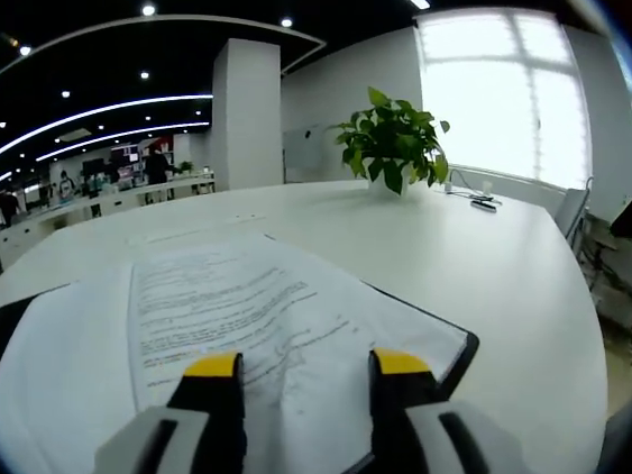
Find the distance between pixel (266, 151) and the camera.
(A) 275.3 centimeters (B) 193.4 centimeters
(A)
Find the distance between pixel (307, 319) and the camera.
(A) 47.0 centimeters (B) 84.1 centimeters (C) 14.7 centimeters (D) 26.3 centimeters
(C)
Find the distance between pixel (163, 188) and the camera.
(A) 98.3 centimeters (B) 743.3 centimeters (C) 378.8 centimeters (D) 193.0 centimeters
(D)
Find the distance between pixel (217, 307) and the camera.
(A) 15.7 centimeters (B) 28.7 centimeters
(A)
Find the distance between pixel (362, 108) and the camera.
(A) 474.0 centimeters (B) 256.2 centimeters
(B)
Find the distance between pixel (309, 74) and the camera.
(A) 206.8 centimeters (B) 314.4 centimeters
(B)
